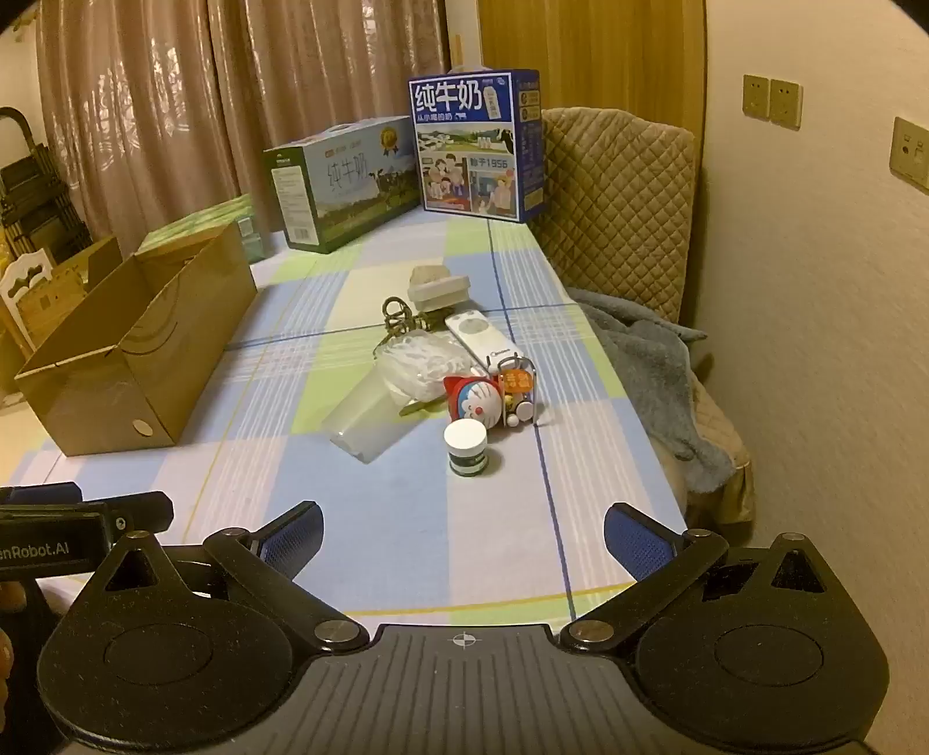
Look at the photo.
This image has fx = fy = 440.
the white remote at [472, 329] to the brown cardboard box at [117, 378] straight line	0.371 m
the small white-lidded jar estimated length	0.043 m
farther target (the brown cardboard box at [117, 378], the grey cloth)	the grey cloth
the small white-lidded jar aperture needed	0.028 m
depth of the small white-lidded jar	0.318 m
